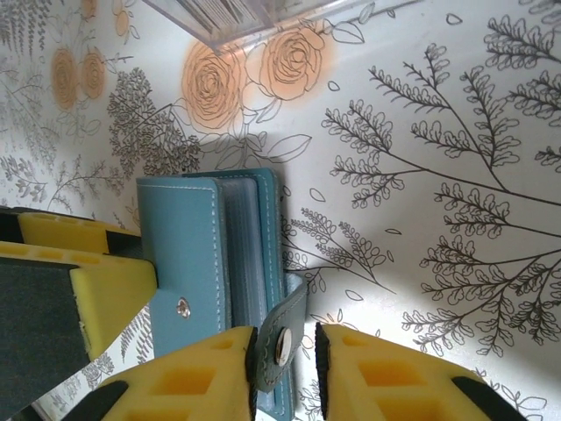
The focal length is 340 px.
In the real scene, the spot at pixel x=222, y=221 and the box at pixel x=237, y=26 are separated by 7.7 centimetres, point to point.
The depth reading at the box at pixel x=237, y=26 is 13.3 centimetres.
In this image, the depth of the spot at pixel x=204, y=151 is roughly 15.4 centimetres.
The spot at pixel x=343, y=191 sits 11.5 centimetres from the camera.
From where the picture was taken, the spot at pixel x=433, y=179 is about 9.8 centimetres away.
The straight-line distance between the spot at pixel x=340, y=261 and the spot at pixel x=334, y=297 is 1.4 centimetres.
